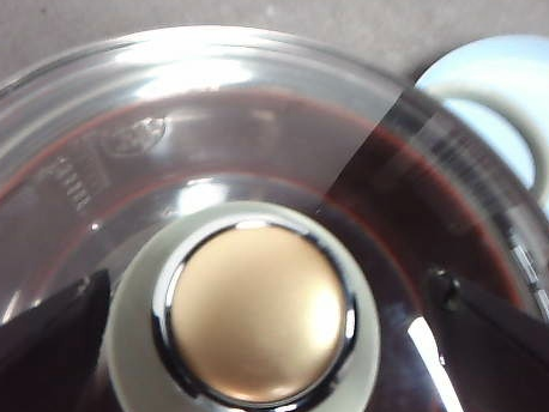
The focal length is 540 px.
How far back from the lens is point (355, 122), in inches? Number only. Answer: 8.8
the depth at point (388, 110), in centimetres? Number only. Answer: 22.2
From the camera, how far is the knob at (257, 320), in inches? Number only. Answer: 4.8
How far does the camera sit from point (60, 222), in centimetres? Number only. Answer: 21.7
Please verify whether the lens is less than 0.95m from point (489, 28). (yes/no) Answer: Yes
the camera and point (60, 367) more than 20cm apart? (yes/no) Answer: No
